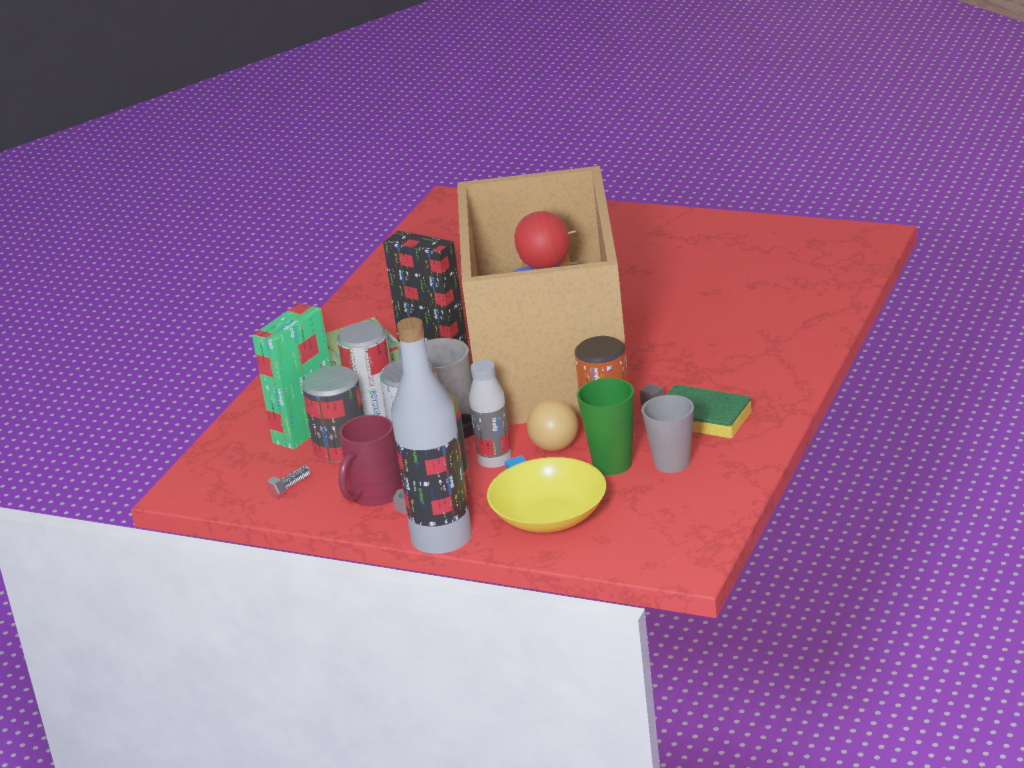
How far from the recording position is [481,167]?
534.8cm

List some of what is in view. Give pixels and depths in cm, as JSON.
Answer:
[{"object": "mug", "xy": [369, 461], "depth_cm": 280.5}, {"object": "bottle", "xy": [428, 450], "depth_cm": 265.8}]

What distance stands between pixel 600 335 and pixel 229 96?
3.187 metres

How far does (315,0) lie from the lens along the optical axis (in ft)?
20.113

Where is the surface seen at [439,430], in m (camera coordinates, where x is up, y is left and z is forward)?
(-0.055, 0.086, 2.650)

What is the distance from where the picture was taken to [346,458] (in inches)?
109.79

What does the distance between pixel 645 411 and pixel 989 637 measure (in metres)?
1.052

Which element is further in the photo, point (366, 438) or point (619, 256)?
point (619, 256)

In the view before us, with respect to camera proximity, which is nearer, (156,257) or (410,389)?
(410,389)

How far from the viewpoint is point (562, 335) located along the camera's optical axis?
2.908 m

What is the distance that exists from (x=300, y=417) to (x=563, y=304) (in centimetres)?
38.7

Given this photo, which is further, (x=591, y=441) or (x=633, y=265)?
(x=633, y=265)

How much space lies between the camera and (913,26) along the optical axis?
580.4cm

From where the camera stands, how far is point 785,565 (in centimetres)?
382.9

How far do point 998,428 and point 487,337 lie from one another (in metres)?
1.539

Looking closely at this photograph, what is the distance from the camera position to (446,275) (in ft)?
10.098

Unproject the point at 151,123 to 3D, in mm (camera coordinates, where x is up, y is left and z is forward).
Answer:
(675, 934, 5800)

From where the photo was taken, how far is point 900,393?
426.6 centimetres
